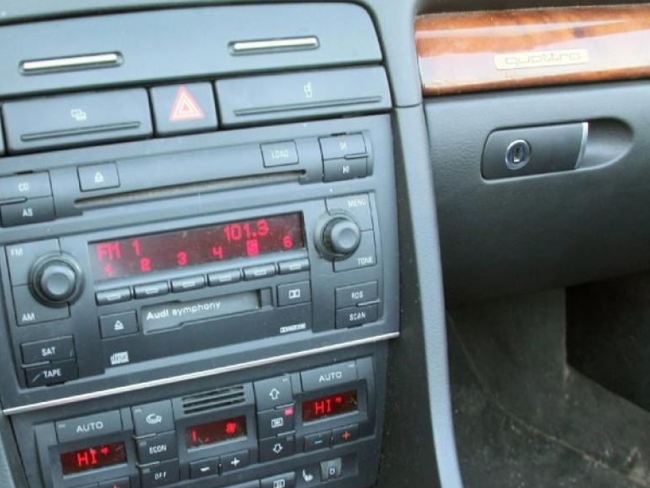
Tell me the actual length of the silver trim strip at (195, 376).
(A) 404 millimetres
(B) 211 millimetres
Answer: B
The cd slot at (188, 189) and the silver trim strip at (195, 376): distance?
(A) 102 millimetres
(B) 144 millimetres
(C) 72 millimetres
(D) 205 millimetres
Answer: A
how long is the cd slot at (188, 189)
(A) 119 millimetres
(B) 420 millimetres
(C) 224 millimetres
Answer: A
